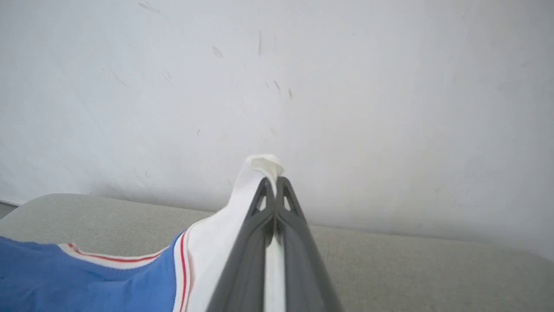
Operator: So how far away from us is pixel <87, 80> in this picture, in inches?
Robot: 15 in
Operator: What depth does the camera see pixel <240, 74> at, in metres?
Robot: 0.30 m
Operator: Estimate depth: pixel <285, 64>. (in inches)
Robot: 11 in
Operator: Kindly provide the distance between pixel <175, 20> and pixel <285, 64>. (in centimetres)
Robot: 16 cm
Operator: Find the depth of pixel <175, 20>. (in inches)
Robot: 11 in
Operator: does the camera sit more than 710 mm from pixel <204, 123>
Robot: no
